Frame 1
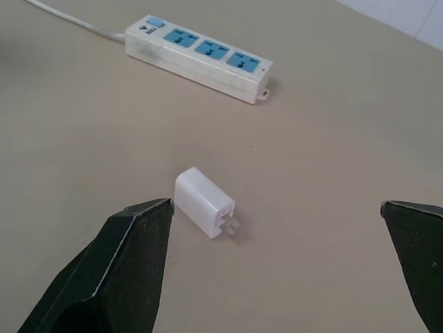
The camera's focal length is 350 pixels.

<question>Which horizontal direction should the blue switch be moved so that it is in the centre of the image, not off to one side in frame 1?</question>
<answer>right</answer>
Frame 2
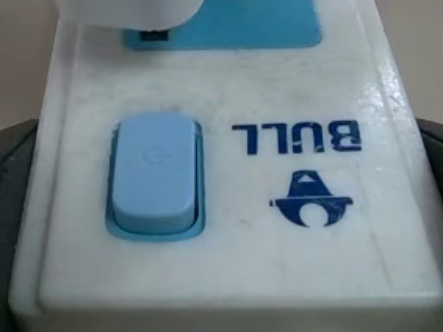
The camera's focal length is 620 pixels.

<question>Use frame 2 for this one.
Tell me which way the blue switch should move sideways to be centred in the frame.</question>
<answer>right</answer>
